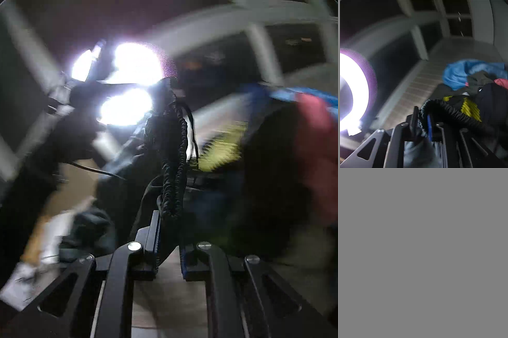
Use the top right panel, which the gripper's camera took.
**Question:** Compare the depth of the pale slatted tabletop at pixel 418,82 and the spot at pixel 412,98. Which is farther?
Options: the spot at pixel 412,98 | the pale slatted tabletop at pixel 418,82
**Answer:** the pale slatted tabletop at pixel 418,82

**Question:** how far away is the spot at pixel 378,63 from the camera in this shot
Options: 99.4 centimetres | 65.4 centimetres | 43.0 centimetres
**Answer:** 43.0 centimetres

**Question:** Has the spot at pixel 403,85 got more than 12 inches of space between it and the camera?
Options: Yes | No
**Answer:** Yes

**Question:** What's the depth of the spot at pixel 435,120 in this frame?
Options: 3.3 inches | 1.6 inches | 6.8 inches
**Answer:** 3.3 inches

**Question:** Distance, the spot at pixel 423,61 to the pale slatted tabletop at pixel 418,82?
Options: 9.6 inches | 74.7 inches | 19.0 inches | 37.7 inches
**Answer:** 9.6 inches

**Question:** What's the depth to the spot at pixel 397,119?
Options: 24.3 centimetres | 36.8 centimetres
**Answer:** 36.8 centimetres

